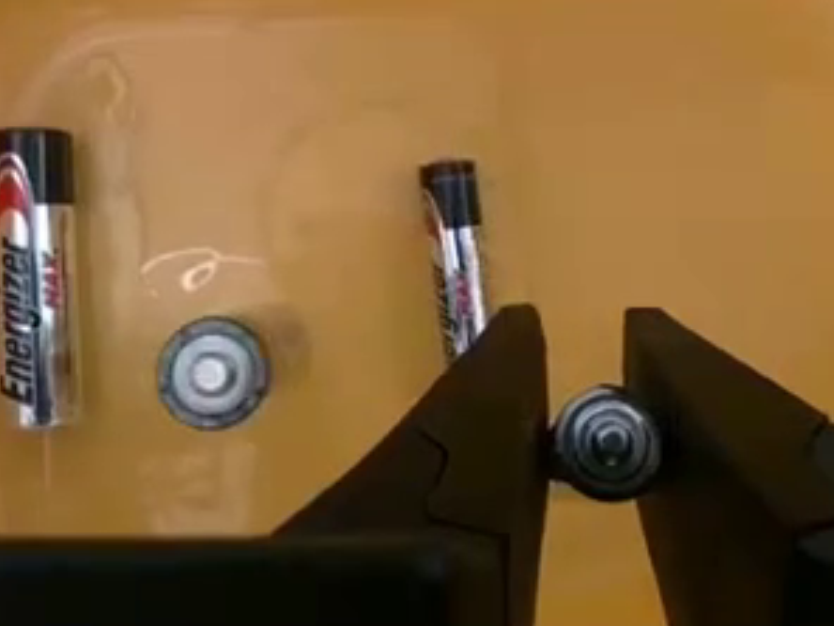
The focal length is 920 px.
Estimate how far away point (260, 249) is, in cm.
16.6
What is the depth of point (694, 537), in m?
0.075
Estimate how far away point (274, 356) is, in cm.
16.5
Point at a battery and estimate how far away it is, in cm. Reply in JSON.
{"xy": [29, 173], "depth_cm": 15.1}
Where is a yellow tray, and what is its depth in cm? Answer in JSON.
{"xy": [781, 23], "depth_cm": 18.6}
